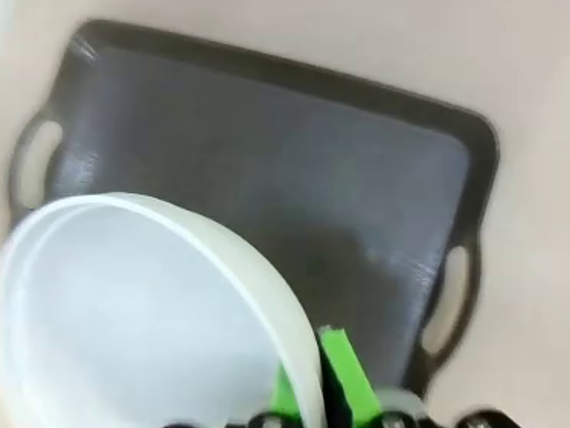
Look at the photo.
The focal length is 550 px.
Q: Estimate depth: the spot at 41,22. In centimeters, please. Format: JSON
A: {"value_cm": 52.2}
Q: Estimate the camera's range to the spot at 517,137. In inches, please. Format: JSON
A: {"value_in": 16.4}
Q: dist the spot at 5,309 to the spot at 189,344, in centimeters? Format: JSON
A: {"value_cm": 6.4}
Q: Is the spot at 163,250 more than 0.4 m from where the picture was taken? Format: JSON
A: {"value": false}
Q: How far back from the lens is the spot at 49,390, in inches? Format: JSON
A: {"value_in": 7.0}
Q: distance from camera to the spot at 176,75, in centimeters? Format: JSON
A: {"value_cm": 47.9}
